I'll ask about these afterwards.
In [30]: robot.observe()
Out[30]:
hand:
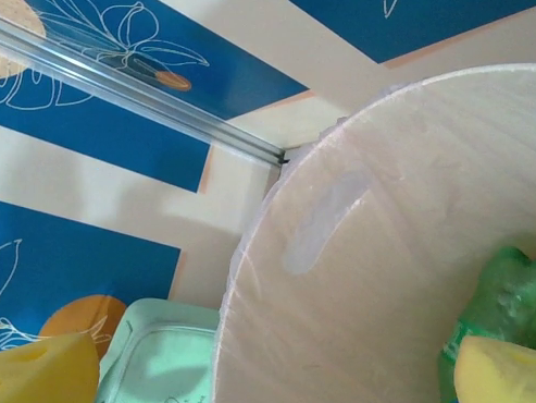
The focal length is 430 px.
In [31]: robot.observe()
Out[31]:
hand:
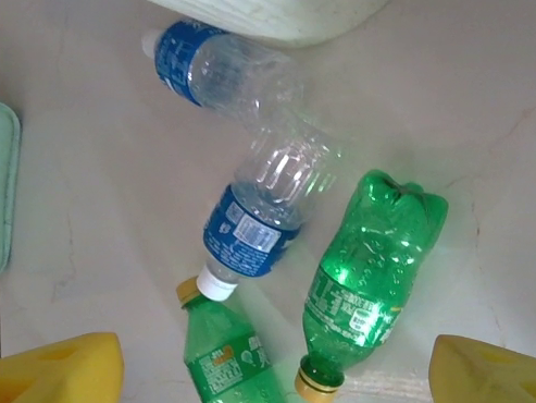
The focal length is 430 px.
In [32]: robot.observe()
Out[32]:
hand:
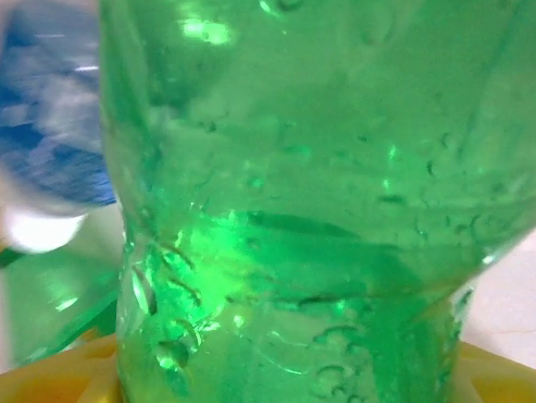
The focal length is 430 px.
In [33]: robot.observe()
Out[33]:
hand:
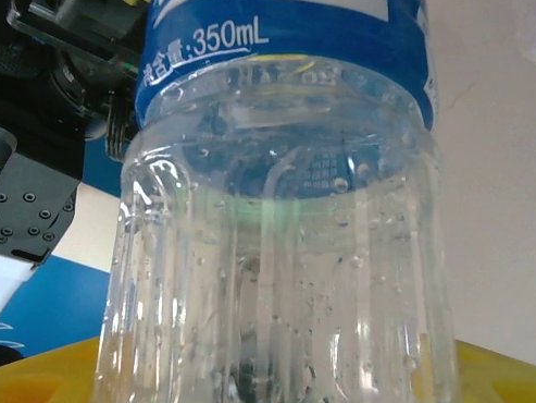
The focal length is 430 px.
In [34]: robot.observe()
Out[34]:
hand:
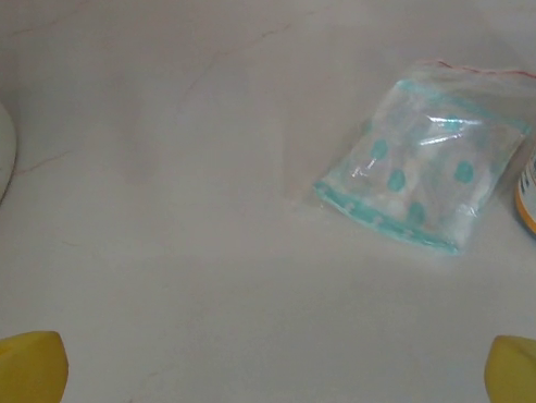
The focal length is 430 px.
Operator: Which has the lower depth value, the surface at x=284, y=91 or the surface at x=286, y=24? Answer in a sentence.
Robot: Out of the surface at x=284, y=91 and the surface at x=286, y=24, closest to the camera is the surface at x=284, y=91.
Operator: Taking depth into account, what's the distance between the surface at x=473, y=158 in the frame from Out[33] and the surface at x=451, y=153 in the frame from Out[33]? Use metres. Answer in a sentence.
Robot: The straight-line distance between the surface at x=473, y=158 in the frame from Out[33] and the surface at x=451, y=153 in the frame from Out[33] is 0.033 m.
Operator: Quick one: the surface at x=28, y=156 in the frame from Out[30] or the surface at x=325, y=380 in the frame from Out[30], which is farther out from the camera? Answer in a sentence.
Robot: Between the surface at x=325, y=380 in the frame from Out[30] and the surface at x=28, y=156 in the frame from Out[30], the greater distance from the camera belongs to the surface at x=28, y=156 in the frame from Out[30].
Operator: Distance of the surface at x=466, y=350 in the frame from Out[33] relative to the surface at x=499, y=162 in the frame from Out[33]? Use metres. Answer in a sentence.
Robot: The surface at x=499, y=162 in the frame from Out[33] and the surface at x=466, y=350 in the frame from Out[33] sit about 0.481 m from each other.
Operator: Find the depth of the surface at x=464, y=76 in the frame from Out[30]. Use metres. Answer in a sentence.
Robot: The surface at x=464, y=76 in the frame from Out[30] is at a depth of 0.182 m.
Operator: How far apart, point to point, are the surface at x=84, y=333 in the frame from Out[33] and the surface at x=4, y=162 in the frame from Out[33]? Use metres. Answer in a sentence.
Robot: The estimated distance from the surface at x=4, y=162 in the frame from Out[33] to the surface at x=84, y=333 in the frame from Out[33] is 0.528 m.
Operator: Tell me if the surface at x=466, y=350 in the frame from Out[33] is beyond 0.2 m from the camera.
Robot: no
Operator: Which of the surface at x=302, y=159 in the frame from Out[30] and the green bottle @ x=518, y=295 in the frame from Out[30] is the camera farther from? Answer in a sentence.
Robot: Out of the surface at x=302, y=159 in the frame from Out[30] and the green bottle @ x=518, y=295 in the frame from Out[30], the one further from the camera is the green bottle @ x=518, y=295 in the frame from Out[30].
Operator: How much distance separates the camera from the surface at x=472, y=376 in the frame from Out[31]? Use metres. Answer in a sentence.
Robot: Looking through the camera, the surface at x=472, y=376 in the frame from Out[31] is about 0.076 m away.
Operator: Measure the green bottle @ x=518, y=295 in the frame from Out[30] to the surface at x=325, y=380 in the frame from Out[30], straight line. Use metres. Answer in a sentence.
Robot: The estimated distance from the surface at x=325, y=380 in the frame from Out[30] to the green bottle @ x=518, y=295 in the frame from Out[30] is 0.153 m.
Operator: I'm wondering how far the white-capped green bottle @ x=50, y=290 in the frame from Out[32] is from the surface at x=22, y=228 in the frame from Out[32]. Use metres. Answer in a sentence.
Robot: Measured point to point, the surface at x=22, y=228 in the frame from Out[32] and the white-capped green bottle @ x=50, y=290 in the frame from Out[32] are 0.028 m apart.
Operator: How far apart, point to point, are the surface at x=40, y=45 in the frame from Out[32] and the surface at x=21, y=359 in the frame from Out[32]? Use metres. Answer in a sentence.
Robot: The surface at x=40, y=45 in the frame from Out[32] and the surface at x=21, y=359 in the frame from Out[32] sit about 0.121 m from each other.
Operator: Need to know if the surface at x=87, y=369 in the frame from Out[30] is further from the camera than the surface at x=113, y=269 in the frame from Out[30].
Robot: no
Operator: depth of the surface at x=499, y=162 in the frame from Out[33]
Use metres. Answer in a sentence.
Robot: By my estimate, the surface at x=499, y=162 in the frame from Out[33] is 0.501 m from the camera.
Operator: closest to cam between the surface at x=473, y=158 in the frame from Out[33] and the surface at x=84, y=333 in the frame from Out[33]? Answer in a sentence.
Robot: The nearer to the camera, of the surface at x=473, y=158 in the frame from Out[33] and the surface at x=84, y=333 in the frame from Out[33], is the surface at x=473, y=158 in the frame from Out[33].
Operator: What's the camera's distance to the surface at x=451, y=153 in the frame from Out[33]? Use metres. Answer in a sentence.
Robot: The surface at x=451, y=153 in the frame from Out[33] appears at a camera distance of 0.557 m.
